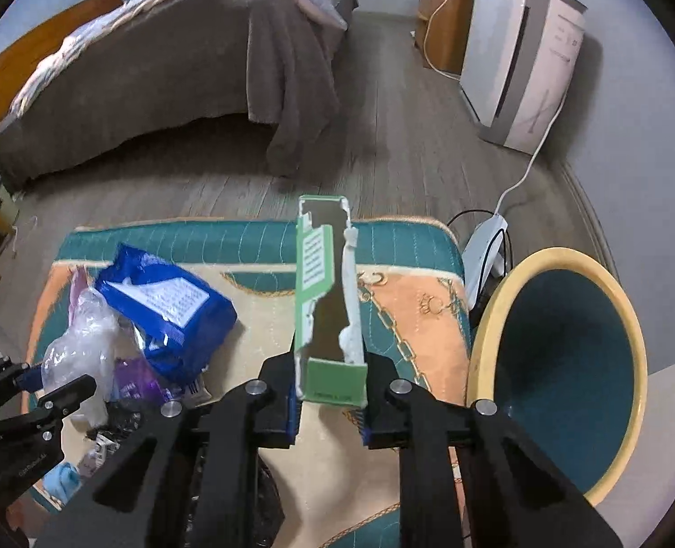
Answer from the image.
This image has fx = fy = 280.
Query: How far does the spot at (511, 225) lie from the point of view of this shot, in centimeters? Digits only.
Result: 56.0
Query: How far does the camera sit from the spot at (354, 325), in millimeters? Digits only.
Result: 83
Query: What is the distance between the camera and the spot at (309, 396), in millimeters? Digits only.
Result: 75
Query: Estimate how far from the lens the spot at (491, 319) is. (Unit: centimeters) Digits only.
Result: 17.5
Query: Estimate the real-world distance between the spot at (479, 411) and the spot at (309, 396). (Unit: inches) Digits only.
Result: 2.0
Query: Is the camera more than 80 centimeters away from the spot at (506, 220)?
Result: no
